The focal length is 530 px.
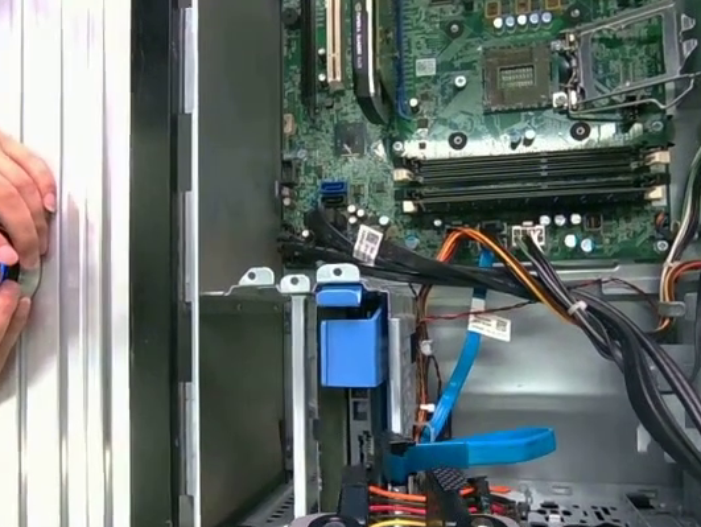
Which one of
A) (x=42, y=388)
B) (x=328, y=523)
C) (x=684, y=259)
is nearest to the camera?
(x=328, y=523)

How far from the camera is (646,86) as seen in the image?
0.307 metres

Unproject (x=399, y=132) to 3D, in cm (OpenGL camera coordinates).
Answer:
(3.3, 8.7, -35.4)

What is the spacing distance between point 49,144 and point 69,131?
21 millimetres

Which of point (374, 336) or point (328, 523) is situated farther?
point (374, 336)

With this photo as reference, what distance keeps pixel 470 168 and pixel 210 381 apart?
0.203 m

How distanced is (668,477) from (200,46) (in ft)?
1.159

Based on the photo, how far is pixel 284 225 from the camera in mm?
357

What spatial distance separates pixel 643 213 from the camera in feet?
1.028

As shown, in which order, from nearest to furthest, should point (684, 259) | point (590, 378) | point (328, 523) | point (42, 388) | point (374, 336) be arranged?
1. point (328, 523)
2. point (374, 336)
3. point (684, 259)
4. point (590, 378)
5. point (42, 388)

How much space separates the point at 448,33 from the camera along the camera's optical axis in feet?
1.156

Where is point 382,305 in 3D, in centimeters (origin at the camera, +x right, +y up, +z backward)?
(1.3, -1.8, -21.7)

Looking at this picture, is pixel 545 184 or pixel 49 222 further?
pixel 49 222

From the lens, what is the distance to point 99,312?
0.419 metres

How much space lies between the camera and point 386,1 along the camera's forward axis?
31.3 centimetres

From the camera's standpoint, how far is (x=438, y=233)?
33.9cm

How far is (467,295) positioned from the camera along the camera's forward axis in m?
0.329

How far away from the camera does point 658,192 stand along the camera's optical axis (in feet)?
0.961

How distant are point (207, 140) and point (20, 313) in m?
0.277

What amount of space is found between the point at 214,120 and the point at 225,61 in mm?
33

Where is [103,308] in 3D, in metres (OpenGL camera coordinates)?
(-0.196, -0.036, -0.419)

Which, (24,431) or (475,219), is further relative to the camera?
(24,431)

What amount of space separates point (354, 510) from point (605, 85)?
30.8 centimetres
